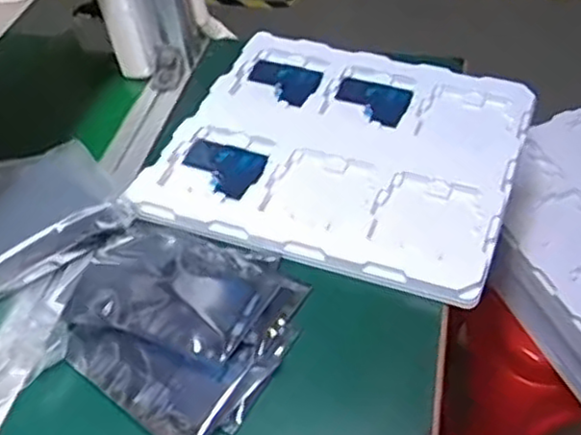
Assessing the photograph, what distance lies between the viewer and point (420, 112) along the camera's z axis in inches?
27.27

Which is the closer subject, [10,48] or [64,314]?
[64,314]

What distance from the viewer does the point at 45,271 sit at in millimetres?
600

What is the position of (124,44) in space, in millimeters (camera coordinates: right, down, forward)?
(-173, -183, 759)

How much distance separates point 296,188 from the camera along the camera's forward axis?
0.626 m

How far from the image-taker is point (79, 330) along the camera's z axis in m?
0.541

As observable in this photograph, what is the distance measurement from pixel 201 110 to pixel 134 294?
0.735 feet

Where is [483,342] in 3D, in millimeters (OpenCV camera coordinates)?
(233, 151, 827)

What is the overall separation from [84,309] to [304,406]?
18.4cm

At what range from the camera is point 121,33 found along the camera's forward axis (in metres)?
0.748

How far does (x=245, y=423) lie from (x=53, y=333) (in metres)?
0.158

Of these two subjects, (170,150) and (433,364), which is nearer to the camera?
(433,364)

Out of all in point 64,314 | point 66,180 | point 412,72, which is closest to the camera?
point 64,314

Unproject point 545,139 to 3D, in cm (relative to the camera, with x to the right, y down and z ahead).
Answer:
(32.7, -10.0, 86.5)

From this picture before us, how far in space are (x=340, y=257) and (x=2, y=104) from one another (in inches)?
20.69

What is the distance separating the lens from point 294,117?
2.293ft

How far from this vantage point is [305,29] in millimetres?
2319

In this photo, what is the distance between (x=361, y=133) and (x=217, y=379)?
286 mm

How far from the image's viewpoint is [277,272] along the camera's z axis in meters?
0.590

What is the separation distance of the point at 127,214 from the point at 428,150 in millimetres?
275

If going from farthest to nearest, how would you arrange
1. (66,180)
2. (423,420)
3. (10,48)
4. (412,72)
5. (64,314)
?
(10,48)
(412,72)
(66,180)
(64,314)
(423,420)

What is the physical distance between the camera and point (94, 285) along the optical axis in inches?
22.48
